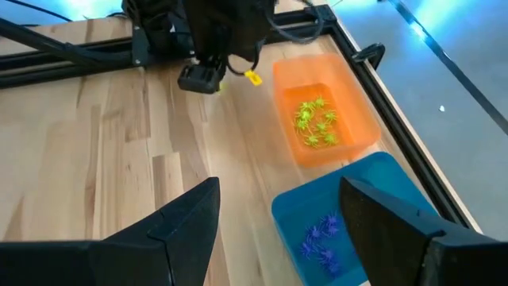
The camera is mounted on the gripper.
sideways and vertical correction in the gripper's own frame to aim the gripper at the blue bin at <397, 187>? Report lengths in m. right: 0.182 m, down: 0.128 m
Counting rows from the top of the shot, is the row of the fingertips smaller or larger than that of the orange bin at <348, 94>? larger
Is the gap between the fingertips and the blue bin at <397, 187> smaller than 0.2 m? no
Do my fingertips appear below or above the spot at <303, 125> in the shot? below
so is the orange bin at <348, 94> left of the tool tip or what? no
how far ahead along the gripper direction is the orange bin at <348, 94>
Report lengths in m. 0.374 m
